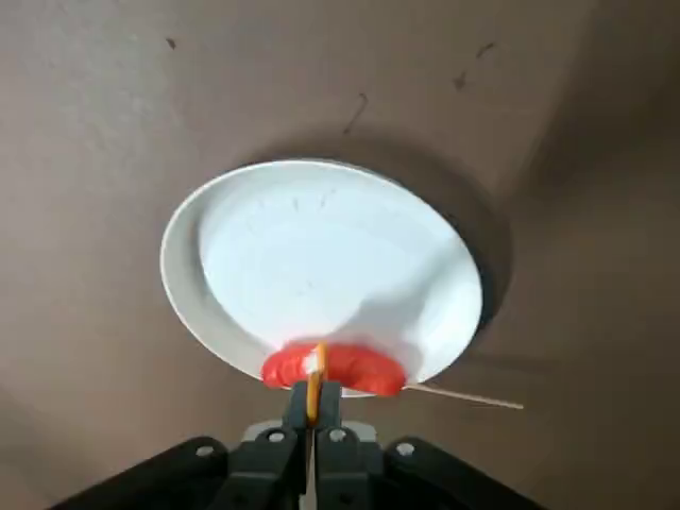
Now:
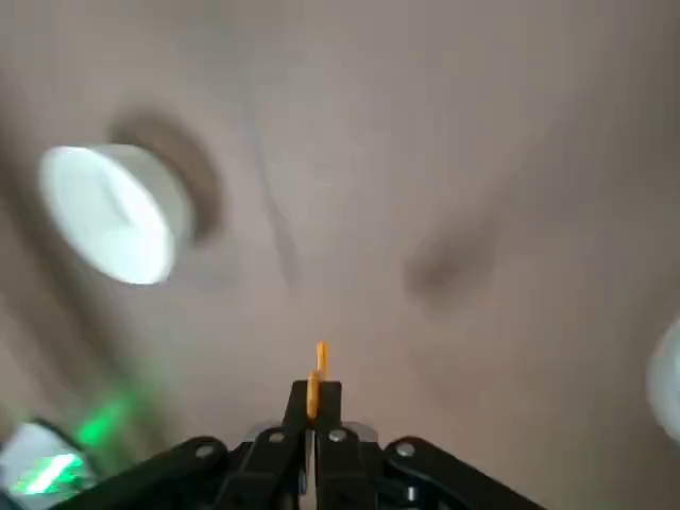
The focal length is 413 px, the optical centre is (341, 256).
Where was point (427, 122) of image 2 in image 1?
out of view
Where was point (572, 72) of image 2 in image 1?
out of view
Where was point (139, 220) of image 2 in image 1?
out of view
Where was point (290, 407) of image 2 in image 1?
on the gripper
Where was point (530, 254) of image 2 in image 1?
[45, 185]
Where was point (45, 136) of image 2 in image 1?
out of view
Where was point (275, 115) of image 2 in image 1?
out of view
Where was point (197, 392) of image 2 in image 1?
out of view
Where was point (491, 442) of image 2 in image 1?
[116, 375]
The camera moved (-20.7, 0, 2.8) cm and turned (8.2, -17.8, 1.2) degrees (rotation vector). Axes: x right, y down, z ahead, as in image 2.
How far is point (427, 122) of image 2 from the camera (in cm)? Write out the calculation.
Match in image 1: out of view, so can't triangulate
Depth ≈ 23.3 cm
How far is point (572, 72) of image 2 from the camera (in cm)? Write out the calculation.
Match in image 1: out of view, so can't triangulate
Depth ≈ 19.5 cm
